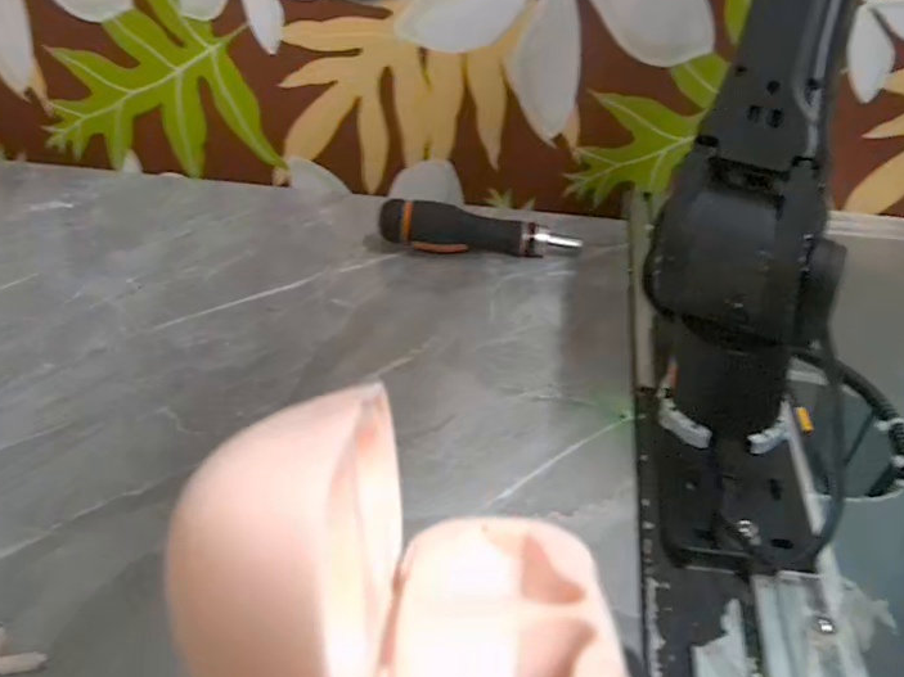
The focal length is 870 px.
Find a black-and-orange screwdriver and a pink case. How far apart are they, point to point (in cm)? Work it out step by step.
Black-and-orange screwdriver: at (414, 224), depth: about 64.7 cm
Pink case: at (458, 662), depth: about 7.0 cm
Offset in the image plane: about 6.0 cm
Depth offset = 64.7 - 7.0 = 57.7 cm
Distance = sqrt(offset in the image plane^2 + depth offset^2) = sqrt(6.0^2 + 57.7^2) = 58.0 cm
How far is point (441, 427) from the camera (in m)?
0.487
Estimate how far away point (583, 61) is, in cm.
72.4
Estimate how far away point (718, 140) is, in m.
0.419
